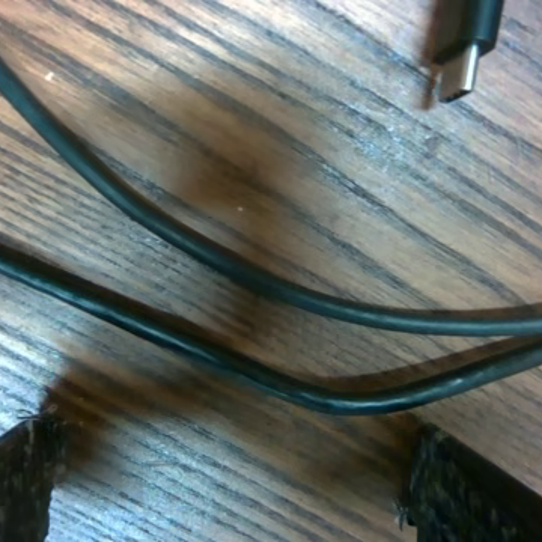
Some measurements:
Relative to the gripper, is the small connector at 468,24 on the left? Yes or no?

No

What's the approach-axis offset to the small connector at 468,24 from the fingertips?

Around 1.5 cm to go.

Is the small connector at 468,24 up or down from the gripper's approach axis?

Move up.

